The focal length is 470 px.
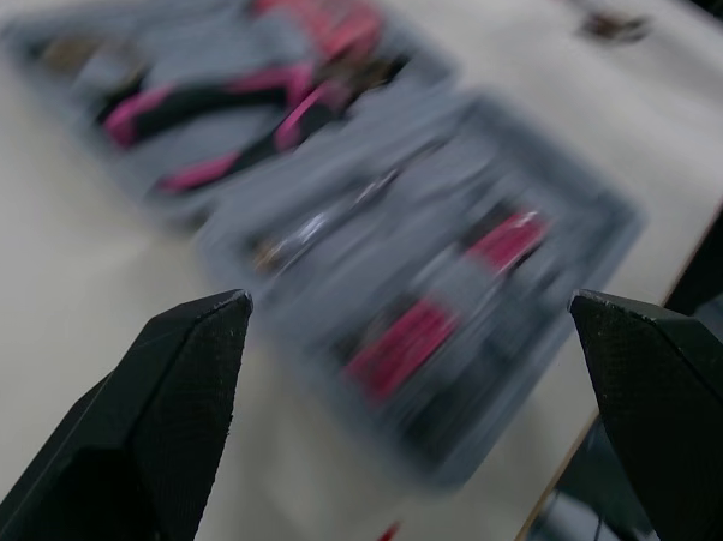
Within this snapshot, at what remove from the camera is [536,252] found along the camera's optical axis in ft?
0.698

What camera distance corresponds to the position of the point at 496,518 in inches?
6.25

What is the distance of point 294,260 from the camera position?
0.581ft

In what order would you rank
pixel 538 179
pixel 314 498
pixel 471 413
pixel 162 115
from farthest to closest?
pixel 538 179 → pixel 162 115 → pixel 471 413 → pixel 314 498

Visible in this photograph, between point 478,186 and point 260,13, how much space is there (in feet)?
0.505

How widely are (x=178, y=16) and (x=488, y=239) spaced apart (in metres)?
0.189

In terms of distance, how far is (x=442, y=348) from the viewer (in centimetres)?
17.5

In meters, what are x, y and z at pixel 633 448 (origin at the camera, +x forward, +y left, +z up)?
(0.078, -0.046, -0.030)

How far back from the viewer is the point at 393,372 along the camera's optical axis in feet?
0.517

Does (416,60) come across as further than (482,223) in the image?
Yes

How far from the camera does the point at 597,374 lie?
3.62 inches

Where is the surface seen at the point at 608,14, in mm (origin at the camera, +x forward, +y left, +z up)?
(462, -247, 256)

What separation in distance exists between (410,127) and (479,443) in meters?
0.150

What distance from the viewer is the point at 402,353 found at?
16.2cm

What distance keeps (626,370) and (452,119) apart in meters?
0.198

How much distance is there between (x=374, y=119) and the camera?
0.228 meters

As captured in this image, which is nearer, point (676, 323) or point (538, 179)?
point (676, 323)

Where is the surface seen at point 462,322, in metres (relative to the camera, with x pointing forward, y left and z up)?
(0.177, -0.038, -0.019)

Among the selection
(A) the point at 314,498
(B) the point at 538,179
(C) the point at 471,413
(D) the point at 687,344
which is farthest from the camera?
(B) the point at 538,179

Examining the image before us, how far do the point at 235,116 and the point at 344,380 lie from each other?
0.432 feet

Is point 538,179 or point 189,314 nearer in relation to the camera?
point 189,314

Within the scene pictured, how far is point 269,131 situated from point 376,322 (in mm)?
102

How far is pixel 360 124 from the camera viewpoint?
0.734 feet
